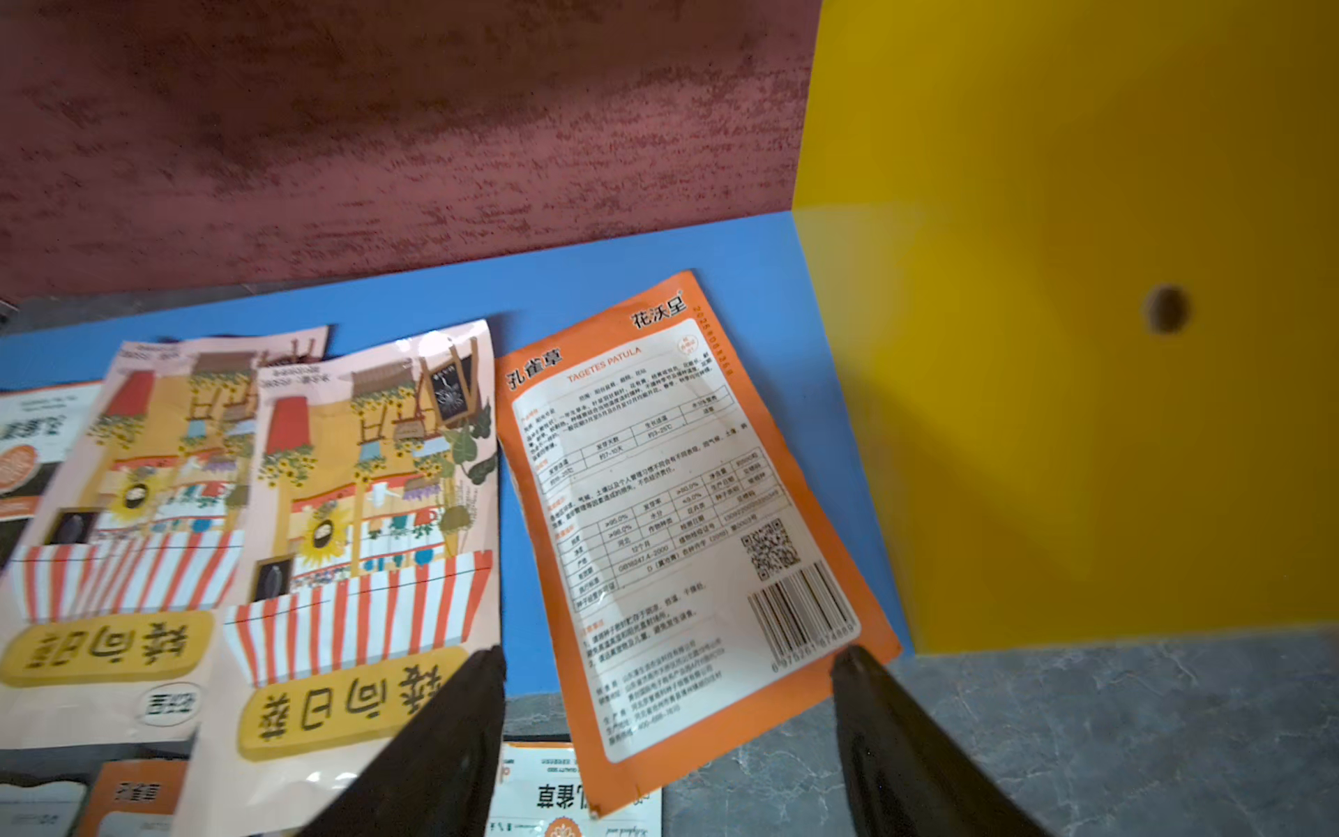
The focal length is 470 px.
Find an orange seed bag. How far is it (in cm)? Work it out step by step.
Pixel: (674, 492)
Edge pixels: (545, 339), (751, 739)
Apparent size = sqrt((751 - 545)^2 + (739 - 339)^2) = 450 px
Real size ≈ 17.2 cm
Depth = focal length * real size / apparent size = 470 * 17.2 / 450 = 18.0 cm
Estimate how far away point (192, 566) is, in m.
0.20
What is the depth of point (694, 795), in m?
0.26
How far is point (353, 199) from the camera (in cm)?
42.3
